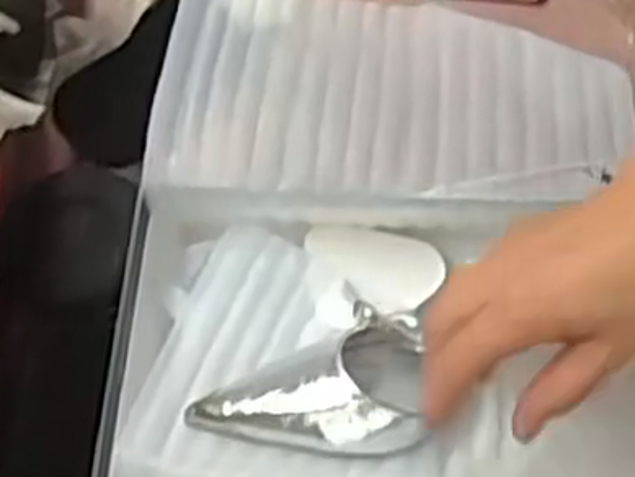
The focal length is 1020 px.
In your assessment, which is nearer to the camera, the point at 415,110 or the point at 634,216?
the point at 634,216

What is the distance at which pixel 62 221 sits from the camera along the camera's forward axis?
654 millimetres

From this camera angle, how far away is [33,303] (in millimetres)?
638

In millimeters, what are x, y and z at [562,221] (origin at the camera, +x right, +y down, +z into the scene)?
(104, -7, 427)

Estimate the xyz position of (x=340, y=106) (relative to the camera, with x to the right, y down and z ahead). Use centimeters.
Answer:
(1.5, -7.9, 61.5)

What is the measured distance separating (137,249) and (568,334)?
0.878 ft

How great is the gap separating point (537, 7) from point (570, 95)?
122mm

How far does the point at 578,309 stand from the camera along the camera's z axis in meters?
0.42

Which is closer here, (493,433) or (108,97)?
(493,433)

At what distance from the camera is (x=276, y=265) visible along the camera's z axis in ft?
2.00

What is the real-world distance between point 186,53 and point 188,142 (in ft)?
0.20

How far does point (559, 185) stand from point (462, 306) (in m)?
0.15

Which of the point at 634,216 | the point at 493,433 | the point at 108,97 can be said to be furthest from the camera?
the point at 108,97

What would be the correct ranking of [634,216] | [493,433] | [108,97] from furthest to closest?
[108,97] > [493,433] > [634,216]

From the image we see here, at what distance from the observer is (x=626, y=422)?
54.4cm

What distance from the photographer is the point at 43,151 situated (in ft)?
2.25

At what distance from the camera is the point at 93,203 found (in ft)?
2.16

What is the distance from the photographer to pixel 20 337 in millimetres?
630

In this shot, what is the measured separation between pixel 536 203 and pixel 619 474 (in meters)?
0.15

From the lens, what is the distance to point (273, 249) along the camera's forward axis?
24.25 inches

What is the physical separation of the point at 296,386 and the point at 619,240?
221 millimetres

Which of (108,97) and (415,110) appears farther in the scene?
(108,97)

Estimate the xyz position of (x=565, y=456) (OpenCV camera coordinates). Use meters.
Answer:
(0.133, 0.117, 0.545)
